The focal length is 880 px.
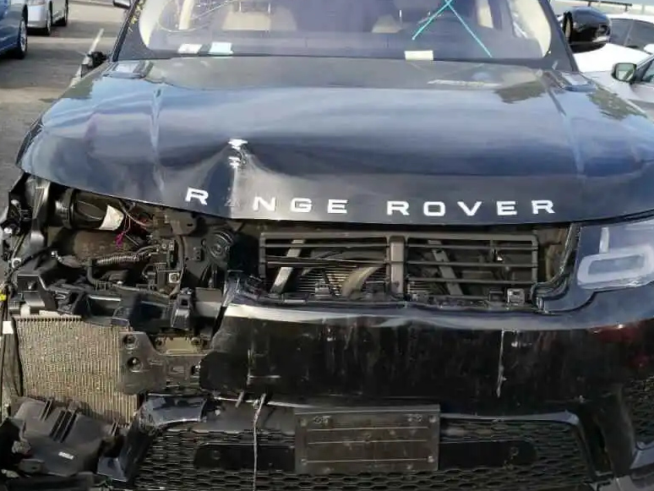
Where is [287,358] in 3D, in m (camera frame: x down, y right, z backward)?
(0.26, -0.09, -2.04)

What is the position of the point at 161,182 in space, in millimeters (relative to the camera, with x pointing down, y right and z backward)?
(-157, -410, -2183)

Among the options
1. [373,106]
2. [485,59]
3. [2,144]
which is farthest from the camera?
[2,144]

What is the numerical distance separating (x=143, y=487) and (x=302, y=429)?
43 cm

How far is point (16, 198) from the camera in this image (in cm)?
241

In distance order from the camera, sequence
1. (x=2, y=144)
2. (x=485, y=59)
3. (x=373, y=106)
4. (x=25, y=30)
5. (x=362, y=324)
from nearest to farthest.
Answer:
(x=362, y=324), (x=373, y=106), (x=485, y=59), (x=2, y=144), (x=25, y=30)

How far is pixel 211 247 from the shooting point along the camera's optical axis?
219 centimetres

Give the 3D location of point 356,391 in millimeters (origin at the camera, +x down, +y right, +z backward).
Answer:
(342, 70, -2072)

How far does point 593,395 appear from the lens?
84.0 inches

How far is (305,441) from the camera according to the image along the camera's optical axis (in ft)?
6.85

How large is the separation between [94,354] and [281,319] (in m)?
0.54

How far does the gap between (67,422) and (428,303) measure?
3.22 ft

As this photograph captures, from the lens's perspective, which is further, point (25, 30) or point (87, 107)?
point (25, 30)

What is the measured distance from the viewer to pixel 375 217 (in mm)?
2096

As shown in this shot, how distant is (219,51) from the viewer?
3.32m

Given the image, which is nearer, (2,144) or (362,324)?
(362,324)

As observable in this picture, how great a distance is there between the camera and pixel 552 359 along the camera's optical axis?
6.79 feet

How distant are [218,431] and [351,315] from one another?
0.42 metres

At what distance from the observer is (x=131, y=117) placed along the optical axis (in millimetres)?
2433

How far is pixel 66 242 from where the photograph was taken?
2.40 m

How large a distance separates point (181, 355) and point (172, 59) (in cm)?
150

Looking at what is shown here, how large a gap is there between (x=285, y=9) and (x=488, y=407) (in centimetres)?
203

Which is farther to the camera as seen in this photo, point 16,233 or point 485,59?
point 485,59
